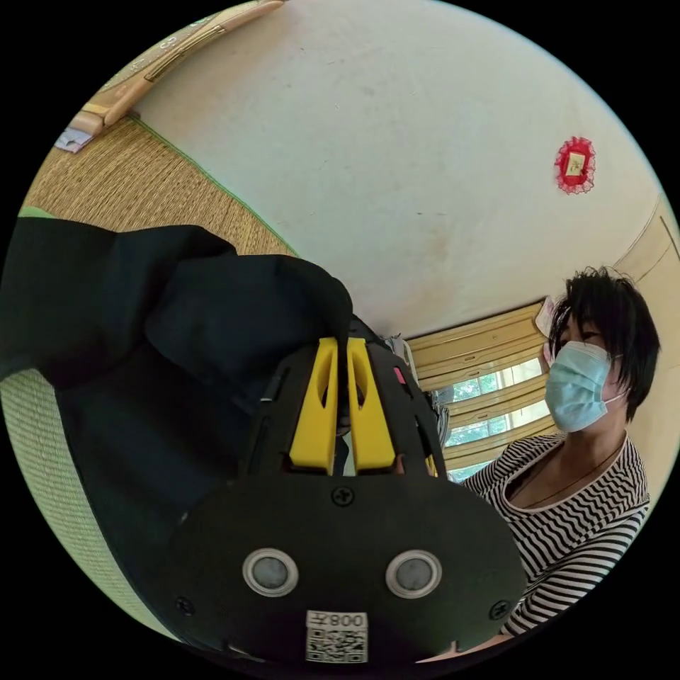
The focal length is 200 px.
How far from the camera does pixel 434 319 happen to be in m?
1.359

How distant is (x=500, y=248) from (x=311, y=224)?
0.759m

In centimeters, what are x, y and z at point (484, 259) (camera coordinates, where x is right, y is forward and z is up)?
(62.1, 69.3, 38.3)

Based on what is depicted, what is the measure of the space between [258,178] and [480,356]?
1.762 meters

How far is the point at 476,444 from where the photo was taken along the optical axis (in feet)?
4.506

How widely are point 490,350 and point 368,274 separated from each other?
4.372ft

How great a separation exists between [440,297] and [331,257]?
70.9 centimetres

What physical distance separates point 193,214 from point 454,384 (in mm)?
1798

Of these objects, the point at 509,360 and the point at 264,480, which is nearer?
the point at 264,480

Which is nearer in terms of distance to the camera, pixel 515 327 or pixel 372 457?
pixel 372 457

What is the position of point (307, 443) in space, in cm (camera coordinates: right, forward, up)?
(-1.3, 6.7, -3.5)

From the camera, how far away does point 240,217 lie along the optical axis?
0.340 metres

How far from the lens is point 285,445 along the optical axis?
2.56 inches

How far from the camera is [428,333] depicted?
5.486 ft

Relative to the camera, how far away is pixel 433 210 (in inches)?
17.65

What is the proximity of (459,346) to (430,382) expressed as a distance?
1.261ft

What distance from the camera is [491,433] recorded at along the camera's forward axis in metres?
1.322

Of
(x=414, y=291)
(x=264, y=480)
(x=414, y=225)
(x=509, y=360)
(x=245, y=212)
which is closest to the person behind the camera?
(x=264, y=480)

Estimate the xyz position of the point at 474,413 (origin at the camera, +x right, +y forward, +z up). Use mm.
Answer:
(1088, 1382, -543)

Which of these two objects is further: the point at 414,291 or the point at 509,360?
the point at 509,360

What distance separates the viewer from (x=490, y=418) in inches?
52.06

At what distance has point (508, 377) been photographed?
1309 millimetres

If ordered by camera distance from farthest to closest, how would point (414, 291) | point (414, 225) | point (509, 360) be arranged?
point (509, 360)
point (414, 291)
point (414, 225)
